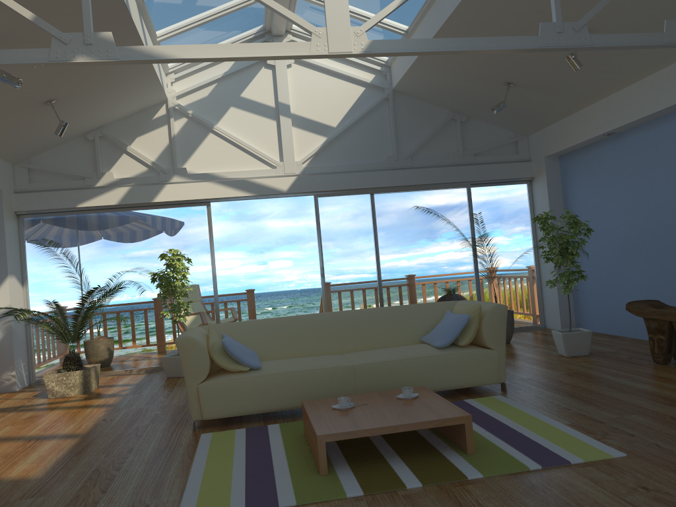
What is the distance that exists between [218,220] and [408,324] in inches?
370

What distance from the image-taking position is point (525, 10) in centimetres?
497

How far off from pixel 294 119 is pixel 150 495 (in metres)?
5.35

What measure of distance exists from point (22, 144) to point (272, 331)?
12.3 feet

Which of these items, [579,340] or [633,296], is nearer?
[579,340]

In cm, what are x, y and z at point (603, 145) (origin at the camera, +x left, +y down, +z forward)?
(-296, -121, 654)

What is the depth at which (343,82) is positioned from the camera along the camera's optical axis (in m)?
7.47

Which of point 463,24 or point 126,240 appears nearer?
point 463,24

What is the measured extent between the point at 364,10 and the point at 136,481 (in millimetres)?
5257

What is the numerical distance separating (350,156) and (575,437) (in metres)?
4.99

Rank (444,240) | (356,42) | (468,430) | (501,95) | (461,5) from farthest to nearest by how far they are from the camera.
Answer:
(444,240), (501,95), (461,5), (356,42), (468,430)

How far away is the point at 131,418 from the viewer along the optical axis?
4.56 m

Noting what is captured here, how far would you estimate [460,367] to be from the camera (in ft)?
13.9

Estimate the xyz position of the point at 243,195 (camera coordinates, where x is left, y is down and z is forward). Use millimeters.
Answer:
(1144, -702, 7117)

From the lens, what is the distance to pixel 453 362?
4.25 metres

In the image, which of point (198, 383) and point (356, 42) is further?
point (198, 383)

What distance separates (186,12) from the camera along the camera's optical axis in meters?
5.93

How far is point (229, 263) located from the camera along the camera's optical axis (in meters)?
13.6

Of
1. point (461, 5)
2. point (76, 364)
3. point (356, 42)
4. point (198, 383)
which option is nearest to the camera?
point (356, 42)

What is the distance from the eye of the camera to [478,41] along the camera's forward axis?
3499 millimetres

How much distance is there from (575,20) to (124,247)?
534 centimetres

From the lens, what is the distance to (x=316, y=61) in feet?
24.4

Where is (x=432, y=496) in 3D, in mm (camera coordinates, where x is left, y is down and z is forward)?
(-405, 1048, 2521)
